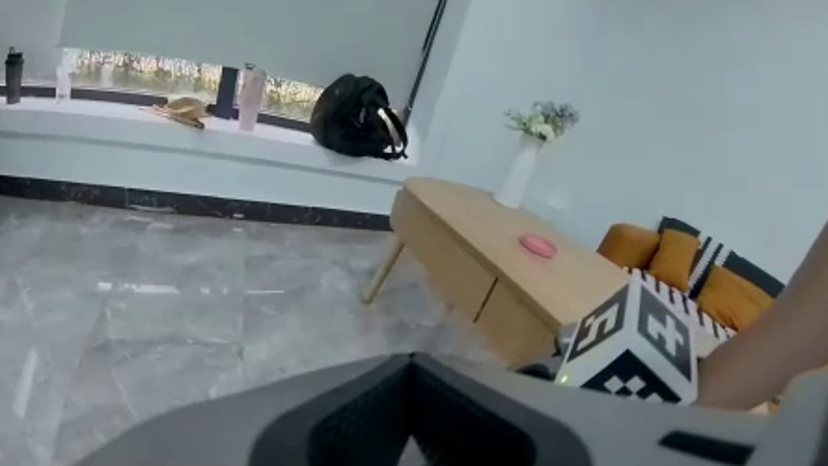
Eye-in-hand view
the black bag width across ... 0.389 meters
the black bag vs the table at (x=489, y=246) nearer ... the table
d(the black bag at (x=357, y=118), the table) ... 0.796 meters
